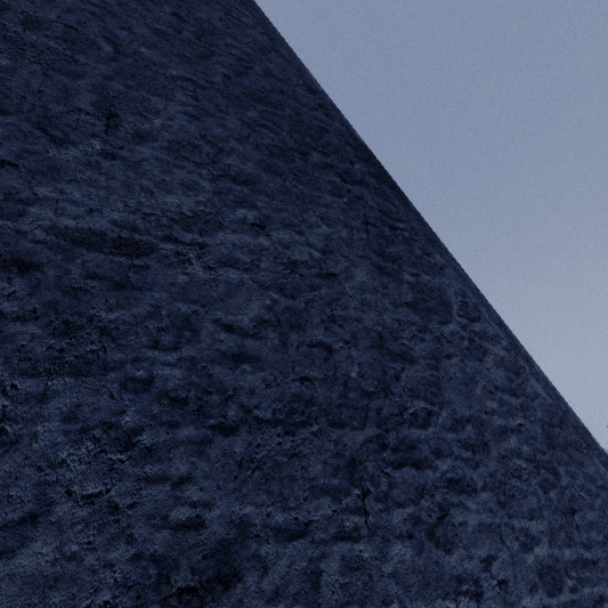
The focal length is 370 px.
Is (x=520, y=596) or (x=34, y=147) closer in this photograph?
(x=34, y=147)

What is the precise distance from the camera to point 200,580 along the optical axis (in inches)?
64.1

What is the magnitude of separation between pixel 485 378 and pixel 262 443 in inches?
75.1

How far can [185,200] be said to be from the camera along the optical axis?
7.34 feet

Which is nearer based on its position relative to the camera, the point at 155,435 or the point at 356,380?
the point at 155,435

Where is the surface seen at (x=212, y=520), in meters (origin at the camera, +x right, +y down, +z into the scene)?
(-0.41, 0.98, 1.72)

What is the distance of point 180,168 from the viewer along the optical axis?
7.55ft

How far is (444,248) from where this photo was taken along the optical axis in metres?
3.39

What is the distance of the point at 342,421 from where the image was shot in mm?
2195

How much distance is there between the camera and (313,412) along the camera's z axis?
213 centimetres

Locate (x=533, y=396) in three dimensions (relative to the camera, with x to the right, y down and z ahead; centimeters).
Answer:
(193, 77, 309)

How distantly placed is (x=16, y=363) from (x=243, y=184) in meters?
1.61

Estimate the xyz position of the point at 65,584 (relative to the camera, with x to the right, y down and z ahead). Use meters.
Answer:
(-0.89, 1.04, 1.44)

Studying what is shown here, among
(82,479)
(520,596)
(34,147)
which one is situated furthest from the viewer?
(520,596)

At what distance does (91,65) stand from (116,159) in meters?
0.73

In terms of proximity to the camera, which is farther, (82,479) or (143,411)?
(143,411)

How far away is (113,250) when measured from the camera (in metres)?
1.94

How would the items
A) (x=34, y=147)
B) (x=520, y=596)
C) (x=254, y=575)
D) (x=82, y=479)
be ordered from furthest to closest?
(x=520, y=596), (x=34, y=147), (x=254, y=575), (x=82, y=479)

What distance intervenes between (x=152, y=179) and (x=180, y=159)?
26 cm

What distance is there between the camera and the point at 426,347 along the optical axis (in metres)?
2.72

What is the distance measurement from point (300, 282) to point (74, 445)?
1450 millimetres

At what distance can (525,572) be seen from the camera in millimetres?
2408

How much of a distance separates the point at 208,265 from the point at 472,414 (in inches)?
84.4
